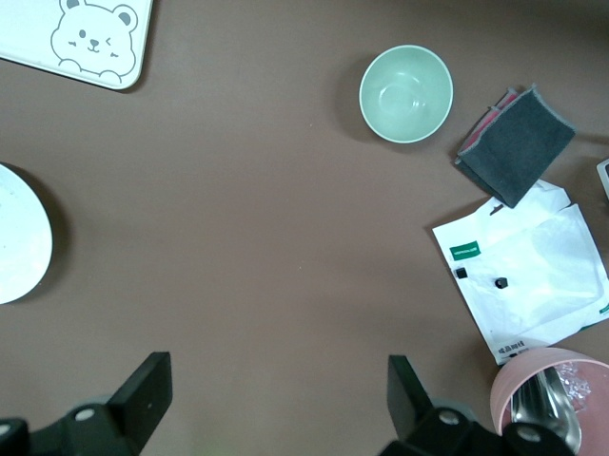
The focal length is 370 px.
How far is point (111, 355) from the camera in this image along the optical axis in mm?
601

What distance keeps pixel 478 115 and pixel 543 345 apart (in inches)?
15.16

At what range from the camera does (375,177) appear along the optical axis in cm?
54.3

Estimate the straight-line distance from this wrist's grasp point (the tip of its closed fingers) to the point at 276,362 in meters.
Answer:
0.47

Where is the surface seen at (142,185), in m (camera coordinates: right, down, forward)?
(-0.245, -0.065, 0.545)

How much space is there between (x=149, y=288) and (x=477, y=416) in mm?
588

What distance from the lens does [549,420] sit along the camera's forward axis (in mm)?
554

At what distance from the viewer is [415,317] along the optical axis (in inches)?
23.17

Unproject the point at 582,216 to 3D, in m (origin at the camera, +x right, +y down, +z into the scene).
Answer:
(0.418, -0.020, 0.553)

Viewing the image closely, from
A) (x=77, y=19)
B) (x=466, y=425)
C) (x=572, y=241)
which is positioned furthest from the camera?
(x=572, y=241)

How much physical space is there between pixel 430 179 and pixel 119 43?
18.87 inches

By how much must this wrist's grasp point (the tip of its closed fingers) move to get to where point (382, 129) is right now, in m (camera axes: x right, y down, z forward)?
(0.114, -0.197, 0.342)

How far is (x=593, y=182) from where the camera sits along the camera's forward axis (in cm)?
54.4

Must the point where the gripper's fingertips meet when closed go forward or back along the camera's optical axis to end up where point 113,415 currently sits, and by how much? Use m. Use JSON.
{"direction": "back", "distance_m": 0.053}

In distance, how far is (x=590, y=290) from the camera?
1.879 ft

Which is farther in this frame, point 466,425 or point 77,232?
point 77,232

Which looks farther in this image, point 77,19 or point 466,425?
point 77,19

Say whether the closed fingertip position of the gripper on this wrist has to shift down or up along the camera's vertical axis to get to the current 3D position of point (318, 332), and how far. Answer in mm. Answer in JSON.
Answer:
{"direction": "down", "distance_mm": 107}

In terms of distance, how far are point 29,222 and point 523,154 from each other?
73.3cm

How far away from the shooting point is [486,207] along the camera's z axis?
0.55 metres

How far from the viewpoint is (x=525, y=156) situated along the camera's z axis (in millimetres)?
523

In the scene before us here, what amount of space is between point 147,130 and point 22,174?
203 mm

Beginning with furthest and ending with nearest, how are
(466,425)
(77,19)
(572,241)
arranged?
(572,241), (77,19), (466,425)

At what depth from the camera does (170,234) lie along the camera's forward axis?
560mm

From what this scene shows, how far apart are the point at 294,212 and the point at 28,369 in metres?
0.52

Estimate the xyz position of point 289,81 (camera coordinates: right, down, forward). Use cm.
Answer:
(-2.4, -20.9, 51.6)
